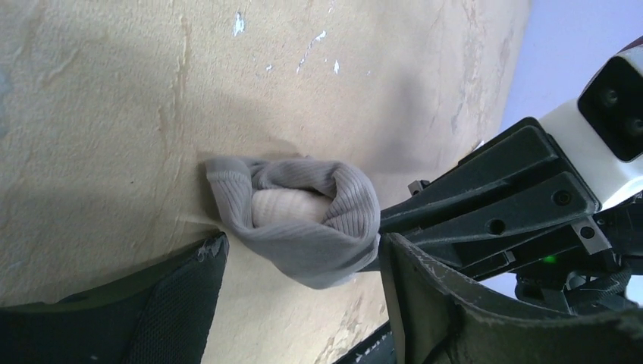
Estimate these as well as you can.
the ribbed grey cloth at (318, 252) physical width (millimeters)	65
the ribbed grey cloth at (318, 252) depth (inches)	5
